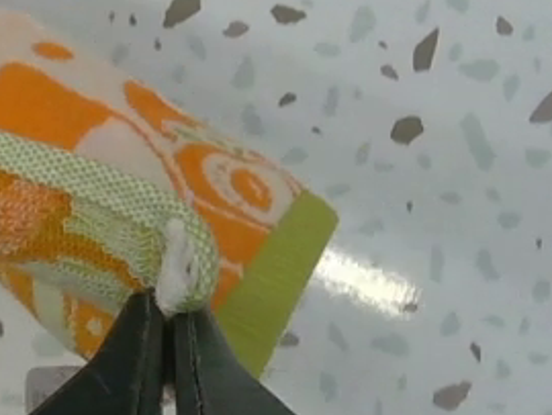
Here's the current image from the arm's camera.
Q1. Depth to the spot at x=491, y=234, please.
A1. 45.4 centimeters from the camera.

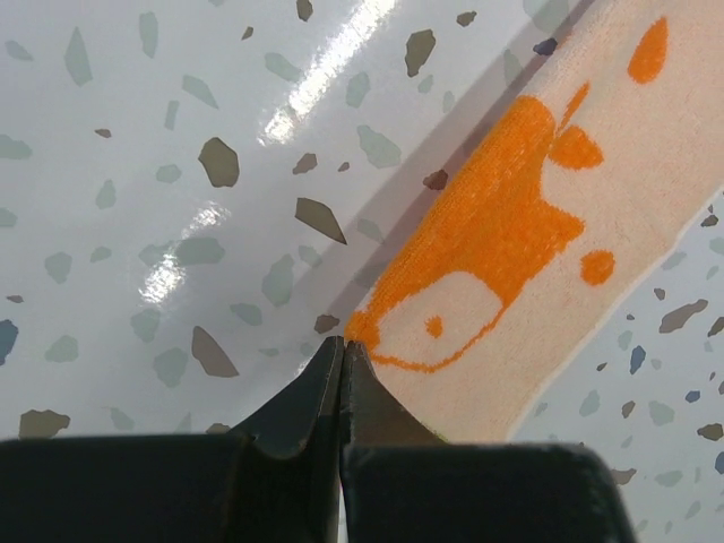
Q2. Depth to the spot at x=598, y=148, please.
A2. 19.3 centimeters from the camera.

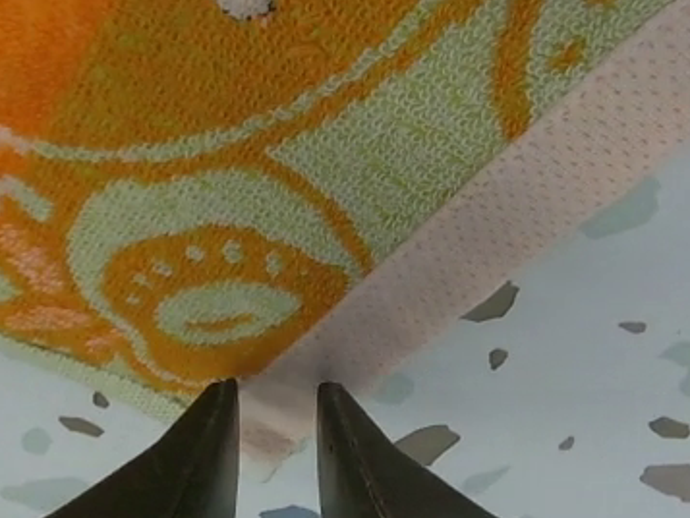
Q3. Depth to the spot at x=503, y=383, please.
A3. 15.8 centimeters from the camera.

